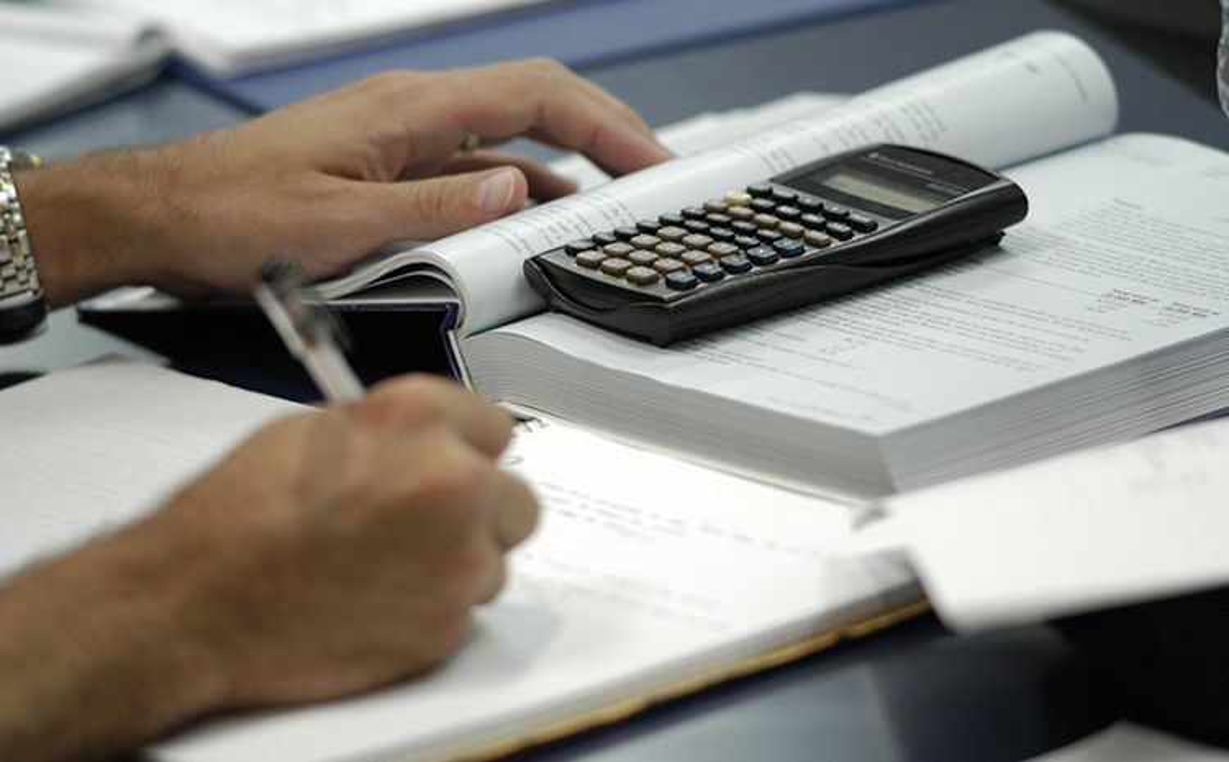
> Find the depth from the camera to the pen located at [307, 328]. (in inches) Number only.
18.8
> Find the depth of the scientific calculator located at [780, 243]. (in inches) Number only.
24.3
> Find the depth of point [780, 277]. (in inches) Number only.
23.9
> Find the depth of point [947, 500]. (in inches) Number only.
19.0
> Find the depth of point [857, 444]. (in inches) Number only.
20.6
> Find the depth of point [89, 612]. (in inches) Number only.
18.5
